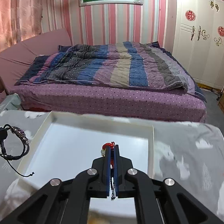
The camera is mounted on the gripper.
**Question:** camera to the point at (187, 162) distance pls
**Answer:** about 26.0 centimetres

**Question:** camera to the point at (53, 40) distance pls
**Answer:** about 184.4 centimetres

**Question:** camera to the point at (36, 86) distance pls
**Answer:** about 108.1 centimetres

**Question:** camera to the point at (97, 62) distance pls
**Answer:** about 132.7 centimetres

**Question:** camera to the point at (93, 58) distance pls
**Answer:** about 144.8 centimetres

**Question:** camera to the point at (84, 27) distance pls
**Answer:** about 216.5 centimetres

